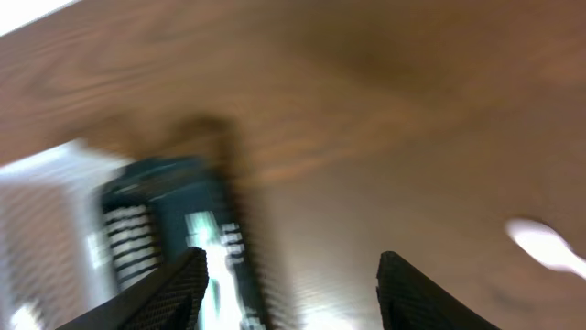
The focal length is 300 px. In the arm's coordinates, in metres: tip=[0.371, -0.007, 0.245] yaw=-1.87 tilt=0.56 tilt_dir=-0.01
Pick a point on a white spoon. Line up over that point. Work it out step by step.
White spoon: pixel (536, 237)
Spot straight below the gripper: (329, 217)
Error right in the picture: about 0.213 m
Error up in the picture: about -0.017 m
Picture right, in the arm's axes = (cos(yaw), sin(yaw)) = (cos(-1.87), sin(-1.87)) = (-0.295, -0.956)
Picture up, in the arm's axes = (-sin(yaw), cos(yaw)) = (0.956, -0.295)
Move = error right * picture right + error up * picture up = 0.213 * (-0.295, -0.956) + (-0.017) * (0.956, -0.295) = (-0.079, -0.199) m
New position = tip + move = (0.371, -0.007) + (-0.079, -0.199) = (0.292, -0.206) m
Length of the move = sqrt((-0.079)^2 + (-0.199)^2) = 0.214 m
Lined up to begin with (within 0.02 m)? 0.214 >= 0.02, so no
